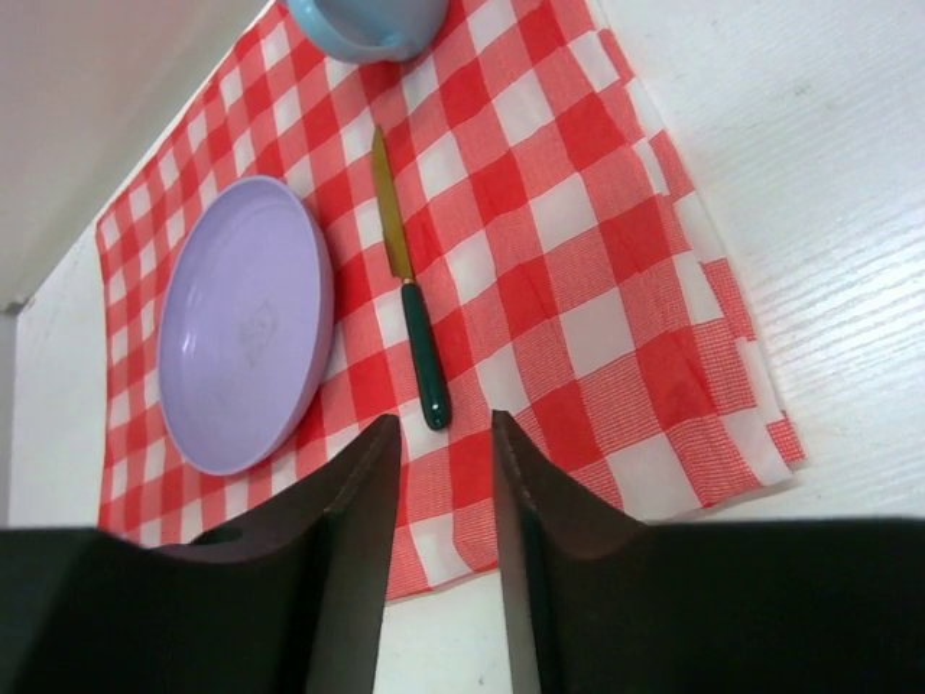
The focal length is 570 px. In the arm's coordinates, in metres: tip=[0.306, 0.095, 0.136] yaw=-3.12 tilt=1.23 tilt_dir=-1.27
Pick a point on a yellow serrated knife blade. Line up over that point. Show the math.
Yellow serrated knife blade: at (393, 230)
Spot straight below the gripper: (599, 448)
Offset right in the picture ≈ -0.118 m
Offset up in the picture ≈ 0.131 m
Picture right, in the arm's axes = (cos(yaw), sin(yaw)) = (cos(-3.12), sin(-3.12)) = (-1.000, -0.022)
Picture up, in the arm's axes = (-sin(yaw), cos(yaw)) = (0.022, -1.000)
Move = offset right × picture right + offset up × picture up = -0.118 × (-1.000, -0.022) + 0.131 × (0.022, -1.000) = (0.121, -0.128) m
Target = tip + move = (0.306, 0.095) + (0.121, -0.128) = (0.427, -0.033) m
Length of the move = √(0.121² + (-0.128)²) = 0.176 m
Lined up before the move (within 0.02 m)? 0.176 ≥ 0.02, so no
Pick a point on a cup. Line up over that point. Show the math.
Cup: at (354, 29)
Spot straight below the gripper: (599, 448)
Offset right in the picture ≈ -0.097 m
Offset up in the picture ≈ 0.220 m
Picture right, in the arm's axes = (cos(yaw), sin(yaw)) = (cos(-3.12), sin(-3.12)) = (-1.000, -0.022)
Picture up, in the arm's axes = (-sin(yaw), cos(yaw)) = (0.022, -1.000)
Move = offset right × picture right + offset up × picture up = -0.097 × (-1.000, -0.022) + 0.220 × (0.022, -1.000) = (0.102, -0.218) m
Target = tip + move = (0.306, 0.095) + (0.102, -0.218) = (0.408, -0.123) m
Length of the move = √(0.102² + (-0.218)²) = 0.241 m
Lined up before the move (within 0.02 m)? 0.241 ≥ 0.02, so no
